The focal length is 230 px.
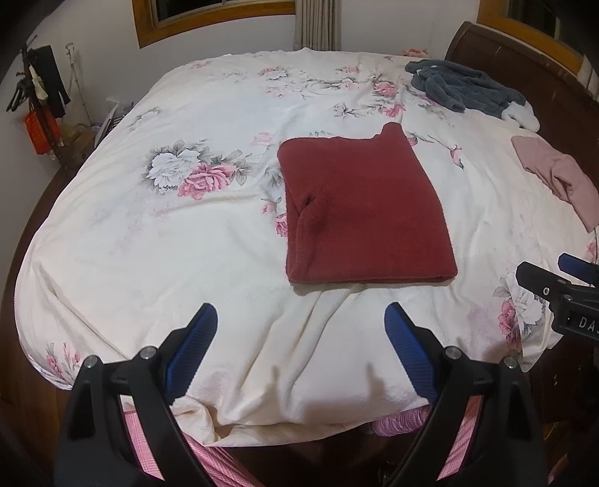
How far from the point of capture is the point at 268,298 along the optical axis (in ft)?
0.869

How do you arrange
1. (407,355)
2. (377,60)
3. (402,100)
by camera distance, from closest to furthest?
(407,355) → (402,100) → (377,60)

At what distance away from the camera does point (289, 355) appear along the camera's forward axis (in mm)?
229

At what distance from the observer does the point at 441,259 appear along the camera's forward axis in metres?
0.266

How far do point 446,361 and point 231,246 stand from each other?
283 millimetres

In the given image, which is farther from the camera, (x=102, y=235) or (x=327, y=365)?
(x=102, y=235)

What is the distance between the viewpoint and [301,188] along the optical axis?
286 millimetres

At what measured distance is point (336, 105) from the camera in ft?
1.930

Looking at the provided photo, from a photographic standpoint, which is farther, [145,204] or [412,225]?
[145,204]

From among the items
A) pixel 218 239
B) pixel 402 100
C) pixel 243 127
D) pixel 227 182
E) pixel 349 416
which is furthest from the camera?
pixel 402 100

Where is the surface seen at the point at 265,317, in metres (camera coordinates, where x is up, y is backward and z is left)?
(-0.081, -0.252, 0.040)

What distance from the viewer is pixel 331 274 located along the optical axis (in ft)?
0.852

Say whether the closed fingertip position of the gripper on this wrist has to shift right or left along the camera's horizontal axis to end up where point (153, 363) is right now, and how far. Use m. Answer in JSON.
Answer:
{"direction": "left", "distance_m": 0.053}

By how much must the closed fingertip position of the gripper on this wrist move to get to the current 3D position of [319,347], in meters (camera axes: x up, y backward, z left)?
(-0.075, -0.103, -0.021)

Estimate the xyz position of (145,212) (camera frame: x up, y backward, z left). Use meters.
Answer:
(0.058, -0.334, 0.269)

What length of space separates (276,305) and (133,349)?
0.659ft

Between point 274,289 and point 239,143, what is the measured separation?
34.8 cm

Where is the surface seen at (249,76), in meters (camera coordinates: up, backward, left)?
(0.763, -0.819, 0.230)

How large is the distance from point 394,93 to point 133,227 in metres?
0.878

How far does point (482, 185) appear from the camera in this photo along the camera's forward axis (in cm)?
38.5

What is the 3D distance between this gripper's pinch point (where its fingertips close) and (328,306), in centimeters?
13.8

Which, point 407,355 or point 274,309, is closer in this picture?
point 407,355

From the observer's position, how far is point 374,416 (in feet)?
0.658

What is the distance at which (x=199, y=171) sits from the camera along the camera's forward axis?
391 mm

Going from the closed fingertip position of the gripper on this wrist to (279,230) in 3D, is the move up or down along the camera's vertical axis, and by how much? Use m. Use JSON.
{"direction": "up", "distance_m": 0.056}

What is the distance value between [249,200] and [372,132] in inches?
14.29

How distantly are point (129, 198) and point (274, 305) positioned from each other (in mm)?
361
